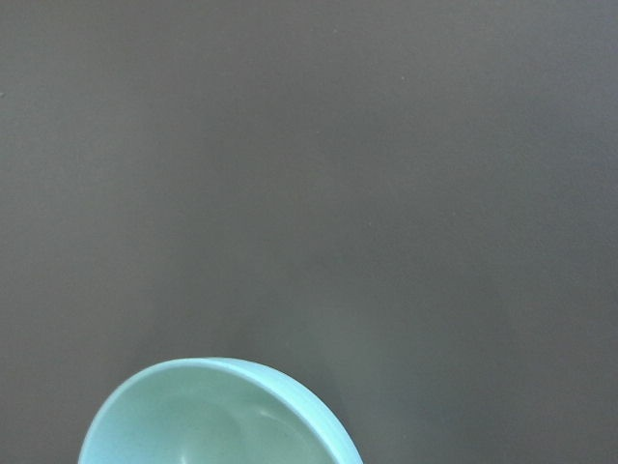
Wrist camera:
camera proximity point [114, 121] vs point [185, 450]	point [185, 450]
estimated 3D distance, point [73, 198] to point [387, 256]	19.6 centimeters
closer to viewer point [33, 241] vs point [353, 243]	point [353, 243]
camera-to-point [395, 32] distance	20.5 centimeters
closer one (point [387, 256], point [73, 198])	point [387, 256]
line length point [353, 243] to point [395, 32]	9.9 centimeters
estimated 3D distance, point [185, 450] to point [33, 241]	17.0 centimeters
